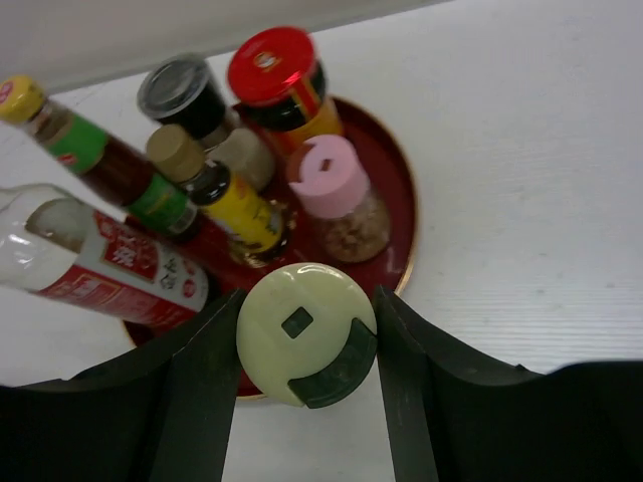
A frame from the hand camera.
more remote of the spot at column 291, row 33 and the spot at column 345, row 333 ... spot at column 291, row 33
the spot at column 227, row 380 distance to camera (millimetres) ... 112
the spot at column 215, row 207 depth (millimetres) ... 282
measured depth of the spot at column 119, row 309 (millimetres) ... 272
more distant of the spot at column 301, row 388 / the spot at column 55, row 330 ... spot at column 55, row 330
